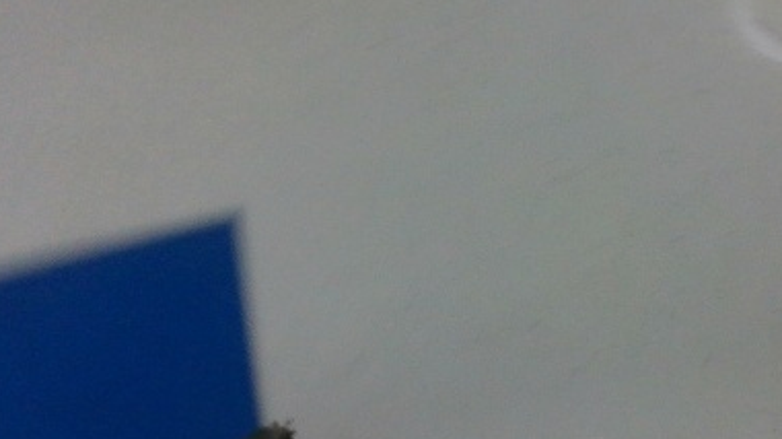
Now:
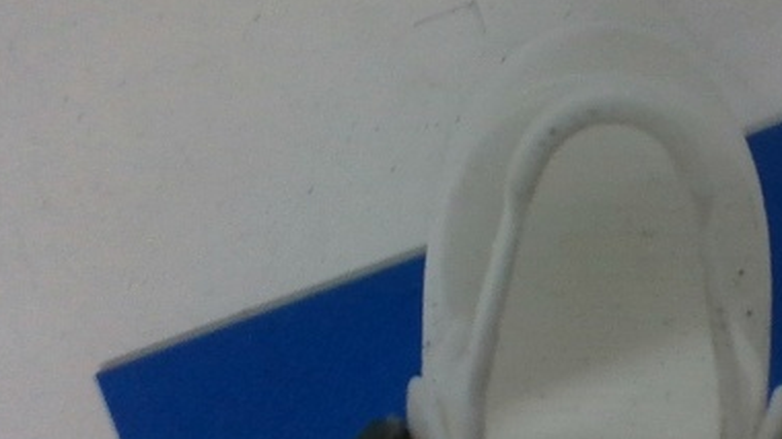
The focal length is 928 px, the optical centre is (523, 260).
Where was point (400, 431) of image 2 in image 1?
on the gripper
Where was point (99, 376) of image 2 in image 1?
out of view
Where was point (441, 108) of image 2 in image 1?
out of view
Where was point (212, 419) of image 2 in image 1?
out of view
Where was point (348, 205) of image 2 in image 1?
out of view
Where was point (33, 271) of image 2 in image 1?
out of view
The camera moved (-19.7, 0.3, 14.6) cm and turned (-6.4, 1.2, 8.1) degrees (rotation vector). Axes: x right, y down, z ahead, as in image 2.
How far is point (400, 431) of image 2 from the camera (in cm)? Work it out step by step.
In image 1: it moves with the camera, so can't triangulate
Depth by eye ≈ 11.5 cm
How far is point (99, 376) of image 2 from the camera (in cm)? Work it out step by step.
In image 1: out of view, so can't triangulate
Depth by eye ≈ 21.5 cm
